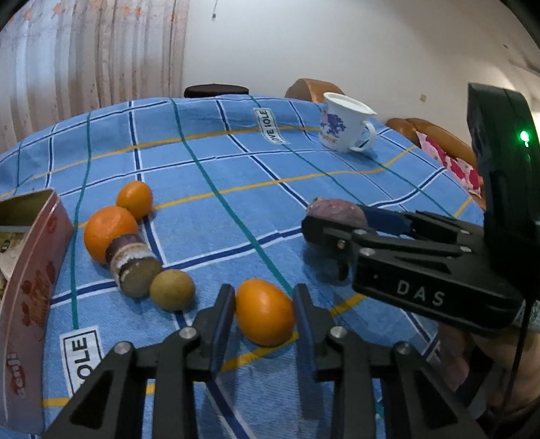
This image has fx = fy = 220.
Estimate how far from the lens the spot at pixel (x=121, y=301) is.
11.7 centimeters

How far does the spot at pixel (x=230, y=389) lie from the point of view of this shot?
9.3 centimeters

What's the straight distance from the spot at pixel (x=230, y=389) over to the spot at pixel (x=121, y=301)?
9.1 centimeters

Relative to the camera, is the spot at pixel (x=305, y=190) farther off than the spot at pixel (x=292, y=83)? Reply YES or NO.
NO

From the camera's point of view, which is nearer: the spot at pixel (x=160, y=64) or the spot at pixel (x=340, y=118)?
the spot at pixel (x=340, y=118)

Quick one: depth of the spot at pixel (x=100, y=219)?
12.7 centimeters

